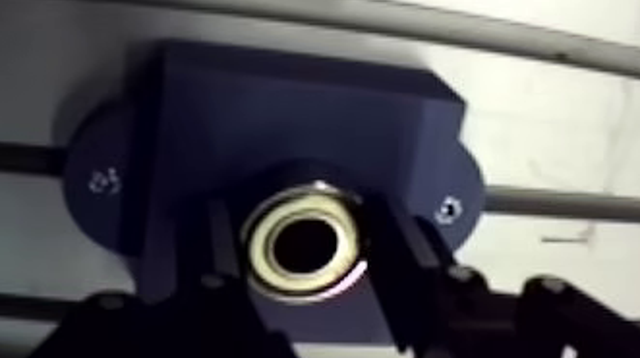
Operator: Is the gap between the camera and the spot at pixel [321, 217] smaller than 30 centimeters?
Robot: Yes.
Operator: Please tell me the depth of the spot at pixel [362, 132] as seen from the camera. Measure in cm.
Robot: Depth: 17.8 centimeters.
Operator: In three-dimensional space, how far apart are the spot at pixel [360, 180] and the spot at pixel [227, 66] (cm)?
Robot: Roughly 4.4 centimeters.
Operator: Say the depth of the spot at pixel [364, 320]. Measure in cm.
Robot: It's 20.2 centimeters away.
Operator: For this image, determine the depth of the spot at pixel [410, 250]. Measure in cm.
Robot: 15.4 centimeters or so.
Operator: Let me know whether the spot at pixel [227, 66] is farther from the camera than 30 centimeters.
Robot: No.
